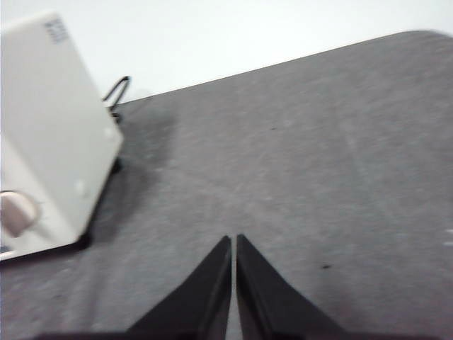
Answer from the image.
the knob at 19,208 left/right of gripper = left
the knob at 19,208 forward offset from the gripper tips along the gripper's axis = 5.1 in
